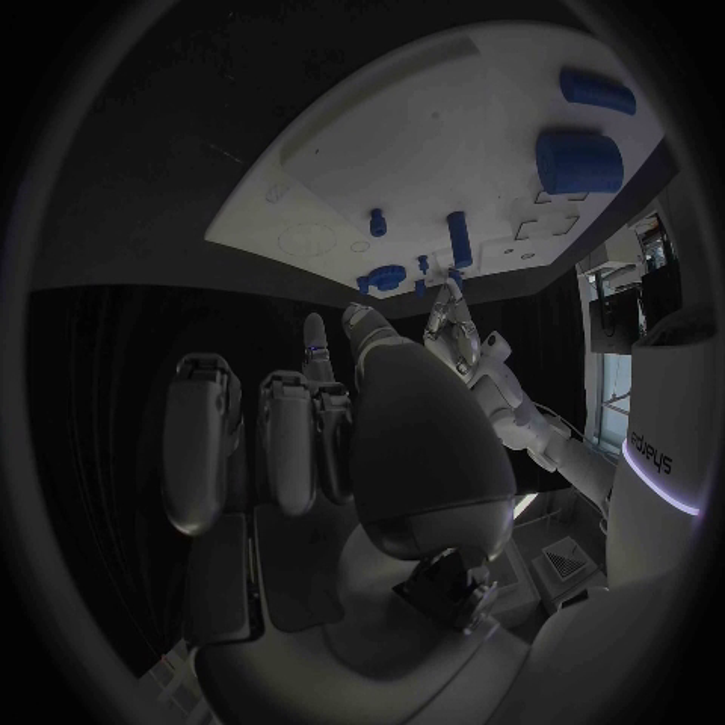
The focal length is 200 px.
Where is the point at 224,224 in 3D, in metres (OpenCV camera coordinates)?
(-0.114, -0.094, 0.135)

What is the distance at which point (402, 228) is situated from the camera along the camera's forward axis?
0.17m

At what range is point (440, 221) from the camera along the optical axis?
0.16 metres

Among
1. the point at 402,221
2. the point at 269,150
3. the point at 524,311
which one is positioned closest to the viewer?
the point at 269,150

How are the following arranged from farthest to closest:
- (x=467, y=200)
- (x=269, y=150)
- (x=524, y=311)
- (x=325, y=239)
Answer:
(x=524, y=311) > (x=325, y=239) > (x=467, y=200) > (x=269, y=150)

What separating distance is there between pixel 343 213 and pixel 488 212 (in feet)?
0.49

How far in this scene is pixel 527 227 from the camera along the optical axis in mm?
139

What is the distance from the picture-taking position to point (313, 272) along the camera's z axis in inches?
10.76

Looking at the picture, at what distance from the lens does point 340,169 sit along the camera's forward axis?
98 mm

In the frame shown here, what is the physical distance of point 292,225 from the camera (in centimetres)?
16.3

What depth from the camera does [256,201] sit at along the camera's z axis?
124 millimetres

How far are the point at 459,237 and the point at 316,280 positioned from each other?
232 millimetres

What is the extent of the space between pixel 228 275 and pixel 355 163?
222mm

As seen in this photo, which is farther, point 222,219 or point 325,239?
point 325,239

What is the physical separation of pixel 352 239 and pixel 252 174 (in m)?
0.12

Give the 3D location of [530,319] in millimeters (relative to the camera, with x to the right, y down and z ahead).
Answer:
(1145, -221, 1042)

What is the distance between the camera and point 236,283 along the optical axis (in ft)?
0.86

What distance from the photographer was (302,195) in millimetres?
131

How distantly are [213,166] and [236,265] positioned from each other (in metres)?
0.14

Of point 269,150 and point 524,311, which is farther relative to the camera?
point 524,311

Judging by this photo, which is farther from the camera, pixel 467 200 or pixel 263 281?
pixel 263 281

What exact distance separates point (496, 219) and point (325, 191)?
7.29 inches

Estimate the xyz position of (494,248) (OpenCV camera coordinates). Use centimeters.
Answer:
(18.6, -12.3, 22.2)
